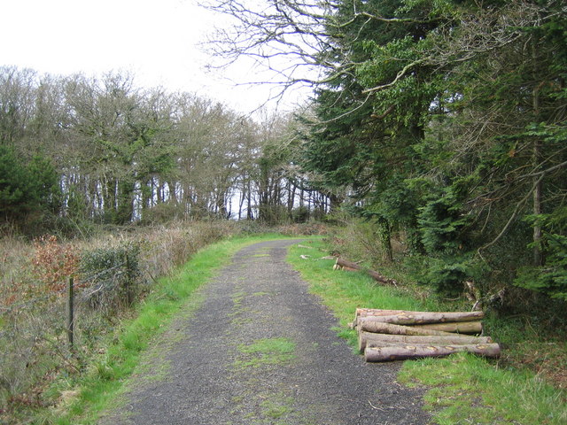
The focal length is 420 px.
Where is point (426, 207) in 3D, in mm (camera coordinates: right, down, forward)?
(2809, -96, 8172)

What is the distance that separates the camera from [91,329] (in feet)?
23.0

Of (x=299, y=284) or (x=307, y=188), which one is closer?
(x=299, y=284)

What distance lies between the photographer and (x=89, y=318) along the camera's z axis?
25.2 feet

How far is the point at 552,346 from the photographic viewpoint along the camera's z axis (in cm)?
749

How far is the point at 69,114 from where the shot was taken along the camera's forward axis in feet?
92.8

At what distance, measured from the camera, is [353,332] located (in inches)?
265

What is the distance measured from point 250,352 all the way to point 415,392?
250 cm

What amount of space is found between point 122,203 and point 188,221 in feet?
24.7

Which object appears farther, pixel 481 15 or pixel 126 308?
pixel 126 308

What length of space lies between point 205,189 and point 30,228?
10964 millimetres

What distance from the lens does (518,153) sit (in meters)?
7.33

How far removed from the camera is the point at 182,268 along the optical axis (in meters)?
13.4

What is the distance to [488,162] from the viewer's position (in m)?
7.51

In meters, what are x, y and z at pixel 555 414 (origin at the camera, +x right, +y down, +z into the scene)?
(2.54, 1.89, 3.88)

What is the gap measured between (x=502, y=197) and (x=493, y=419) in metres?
4.91

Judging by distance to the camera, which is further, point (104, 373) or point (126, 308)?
point (126, 308)

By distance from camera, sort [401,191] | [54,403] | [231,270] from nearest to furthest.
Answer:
[54,403] < [401,191] < [231,270]

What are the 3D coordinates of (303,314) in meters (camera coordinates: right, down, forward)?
(0.39, 1.98, 8.06)

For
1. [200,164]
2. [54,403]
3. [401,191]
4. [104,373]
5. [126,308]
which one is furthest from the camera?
[200,164]

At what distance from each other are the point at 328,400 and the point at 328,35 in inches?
436

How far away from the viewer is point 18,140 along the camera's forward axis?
27125mm

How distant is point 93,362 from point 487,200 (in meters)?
7.16
